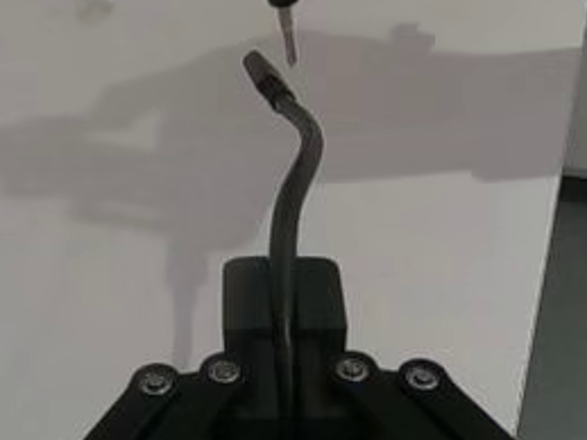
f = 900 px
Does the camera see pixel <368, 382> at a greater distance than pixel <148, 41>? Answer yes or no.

No

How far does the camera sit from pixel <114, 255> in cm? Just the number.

32.4

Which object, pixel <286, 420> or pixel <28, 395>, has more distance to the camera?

pixel <28, 395>

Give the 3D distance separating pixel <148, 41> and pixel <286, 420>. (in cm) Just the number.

31.3

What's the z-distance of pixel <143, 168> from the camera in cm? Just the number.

35.9

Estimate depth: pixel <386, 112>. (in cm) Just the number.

39.9

